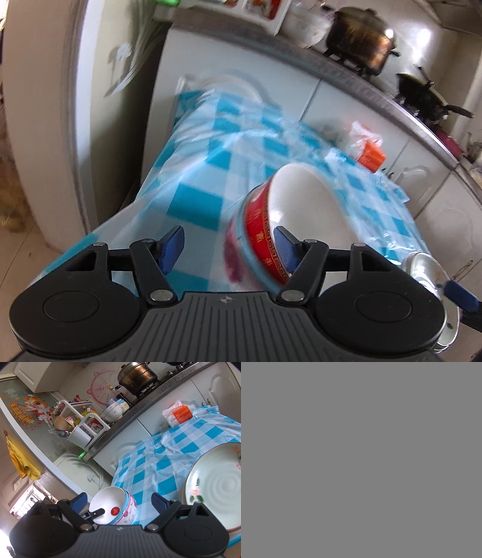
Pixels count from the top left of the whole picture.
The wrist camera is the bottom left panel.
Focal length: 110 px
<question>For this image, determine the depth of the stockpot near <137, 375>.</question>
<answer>~19.6 inches.</answer>
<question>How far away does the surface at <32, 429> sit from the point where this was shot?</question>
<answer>~20.4 inches.</answer>
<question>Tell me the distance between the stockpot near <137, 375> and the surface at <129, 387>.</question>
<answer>~4.1 inches.</answer>
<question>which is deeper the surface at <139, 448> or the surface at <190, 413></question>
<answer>The surface at <139, 448>.</answer>
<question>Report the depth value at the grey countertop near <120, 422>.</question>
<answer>~21.0 inches.</answer>
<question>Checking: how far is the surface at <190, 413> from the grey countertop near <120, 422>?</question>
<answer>~13.4 inches.</answer>
